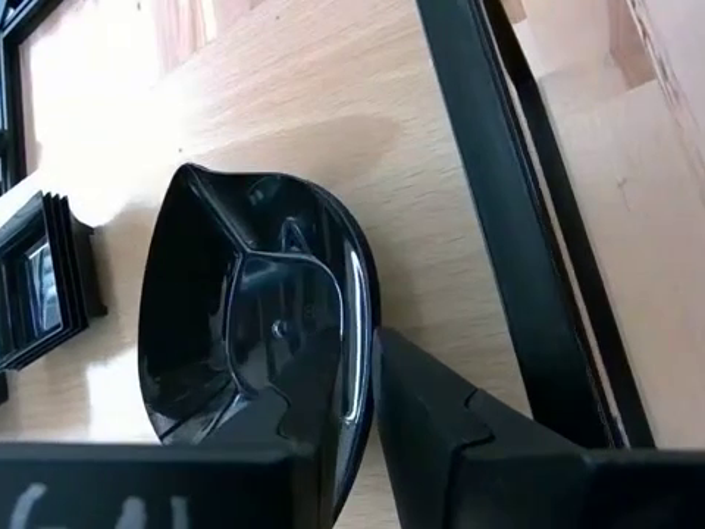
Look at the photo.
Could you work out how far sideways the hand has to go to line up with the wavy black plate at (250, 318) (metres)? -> 0.034 left
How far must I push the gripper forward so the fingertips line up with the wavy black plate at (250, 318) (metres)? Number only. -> 0.049
